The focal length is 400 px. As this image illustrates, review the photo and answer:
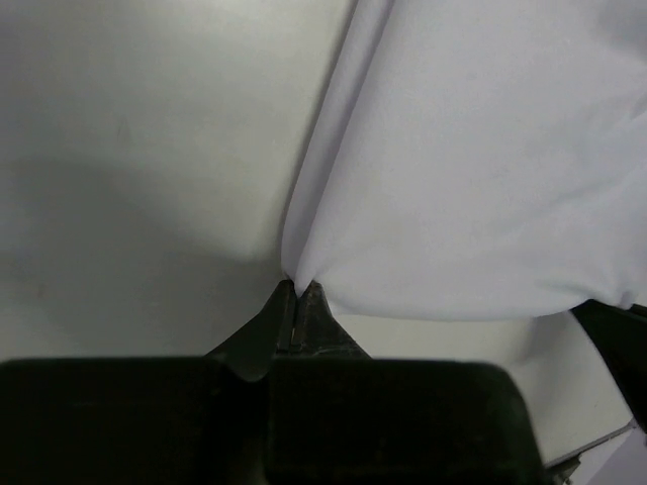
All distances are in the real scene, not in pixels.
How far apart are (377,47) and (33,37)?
0.089 m

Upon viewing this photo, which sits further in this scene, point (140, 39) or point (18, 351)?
point (18, 351)

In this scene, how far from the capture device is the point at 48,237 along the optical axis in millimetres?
106

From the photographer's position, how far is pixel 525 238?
0.198 metres

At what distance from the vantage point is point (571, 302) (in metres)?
0.236

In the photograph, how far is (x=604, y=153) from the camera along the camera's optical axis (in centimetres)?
19.0

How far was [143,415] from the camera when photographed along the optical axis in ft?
0.104

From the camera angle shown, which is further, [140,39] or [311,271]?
[311,271]

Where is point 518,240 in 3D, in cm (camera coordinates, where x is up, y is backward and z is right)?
(0.3, -19.7, 10.1)

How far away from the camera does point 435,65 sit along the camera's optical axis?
131mm

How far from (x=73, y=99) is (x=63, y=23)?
0.62 inches

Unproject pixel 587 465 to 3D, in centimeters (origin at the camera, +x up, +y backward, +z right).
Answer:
(-36.8, -66.0, 45.7)

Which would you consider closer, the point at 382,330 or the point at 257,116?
the point at 257,116

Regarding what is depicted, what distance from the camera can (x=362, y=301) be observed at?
0.168 meters

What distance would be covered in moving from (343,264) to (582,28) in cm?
12.7

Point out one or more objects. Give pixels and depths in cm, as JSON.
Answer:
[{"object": "white t-shirt", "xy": [475, 172], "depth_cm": 16.3}]

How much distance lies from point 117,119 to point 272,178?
1.85 inches

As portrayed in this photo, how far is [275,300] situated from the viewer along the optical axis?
12.0 centimetres
